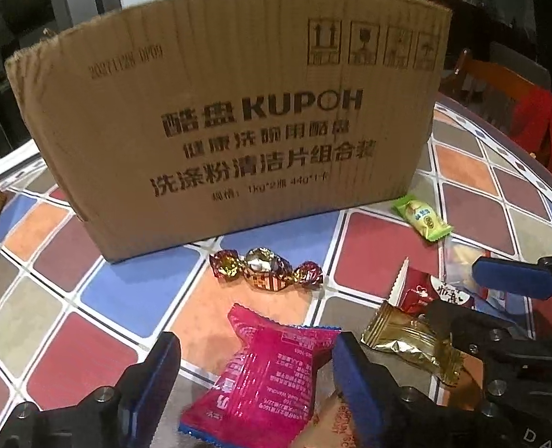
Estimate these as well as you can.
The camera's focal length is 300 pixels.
Next: the green packet seen at (x=421, y=215) or the pink snack packet seen at (x=260, y=391), which is closer to the camera?
A: the green packet
B: the pink snack packet
B
distance from camera to the spot at pixel (x=74, y=321)?
A: 8 cm
B: 15 cm
C: 28 cm
B
The spot at pixel (x=224, y=205) vs the tall cardboard box seen at (x=232, y=127), which is nearer the lens?
A: the tall cardboard box seen at (x=232, y=127)
B: the spot at pixel (x=224, y=205)
A
distance from camera to the spot at pixel (x=378, y=379)?
A: 8 cm
B: 14 cm
A
I need to know which of the spot at pixel (x=51, y=407) and the spot at pixel (x=44, y=327) is farther from the camera.
A: the spot at pixel (x=44, y=327)
B: the spot at pixel (x=51, y=407)
A
